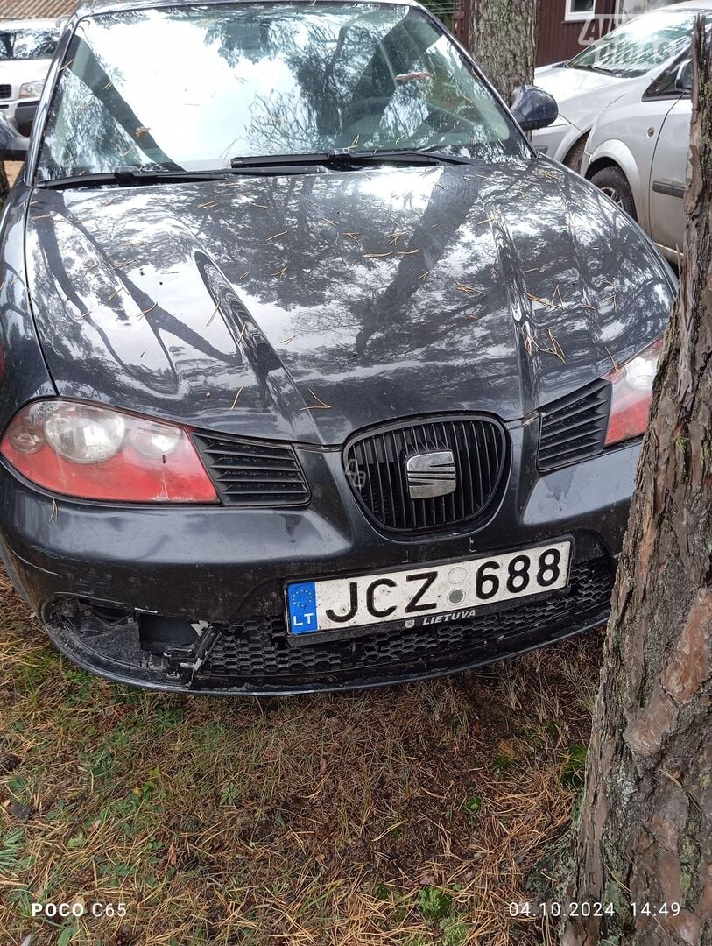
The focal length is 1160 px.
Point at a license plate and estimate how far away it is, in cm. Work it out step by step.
Position in the image: (426, 591)
Edge pixels: (289, 614), (567, 566)
Apparent span = sqrt((567 - 289)^2 + (614 - 566)^2) = 282 px
Actual span: about 52.7 cm
Depth = focal length * actual span / apparent span = 1160 * 52.7 / 282 = 216.8 cm
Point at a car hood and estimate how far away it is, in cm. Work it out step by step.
Position in the image: (339, 296)
Edge pixels: (31, 300), (665, 286)
Apparent span = sqrt((665 - 31)^2 + (300 - 286)^2) = 634 px
Actual span: about 129.9 cm
Depth = focal length * actual span / apparent span = 1160 * 129.9 / 634 = 237.7 cm
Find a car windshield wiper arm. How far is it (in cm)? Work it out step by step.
Position in the image: (157, 175)
Edge pixels: (38, 182), (318, 169)
Apparent span = sqrt((318 - 38)^2 + (182 - 169)^2) = 280 px
Actual span: about 67.5 cm
Depth = focal length * actual span / apparent span = 1160 * 67.5 / 280 = 279.6 cm
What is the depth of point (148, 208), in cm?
264.6
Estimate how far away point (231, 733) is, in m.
2.408
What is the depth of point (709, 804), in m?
1.621
